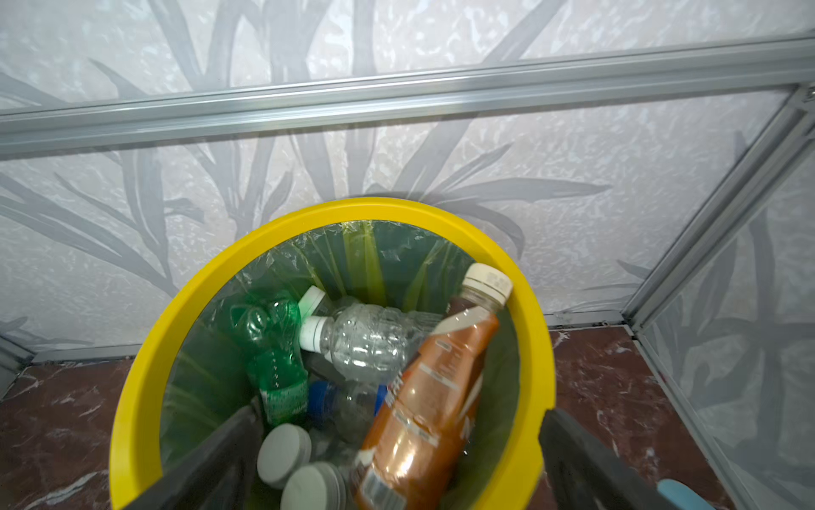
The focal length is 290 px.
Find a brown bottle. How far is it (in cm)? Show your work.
Position in the image: (417, 438)
Edge pixels: (399, 375), (475, 410)
Size in the image = √((475 − 399)² + (410 − 375)²) = 84 px
Real size ≈ 5.2 cm
Depth = focal length × real size ÷ size in the image = 290 × 5.2 ÷ 84 = 18.0 cm
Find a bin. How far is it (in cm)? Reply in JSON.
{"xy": [496, 484], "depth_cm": 13.7}
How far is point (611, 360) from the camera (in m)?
0.47
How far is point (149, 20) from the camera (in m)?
0.25
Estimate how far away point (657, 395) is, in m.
0.43
